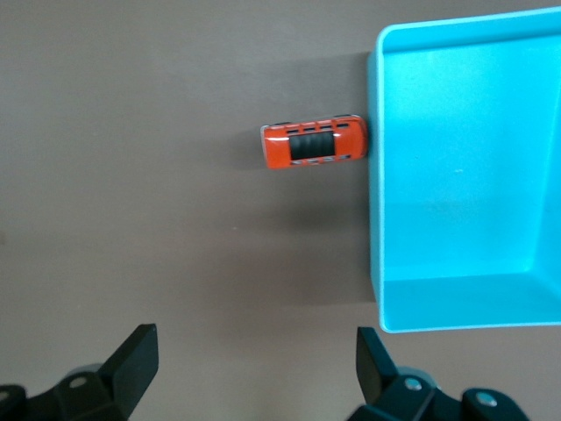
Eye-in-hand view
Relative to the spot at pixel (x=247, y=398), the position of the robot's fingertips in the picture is higher.
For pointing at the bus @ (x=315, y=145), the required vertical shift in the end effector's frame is up.
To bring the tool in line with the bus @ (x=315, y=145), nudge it right.
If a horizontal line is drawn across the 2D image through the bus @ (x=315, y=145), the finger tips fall below it.
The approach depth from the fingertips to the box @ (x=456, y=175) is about 10.8 inches.
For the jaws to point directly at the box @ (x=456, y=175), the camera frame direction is up.
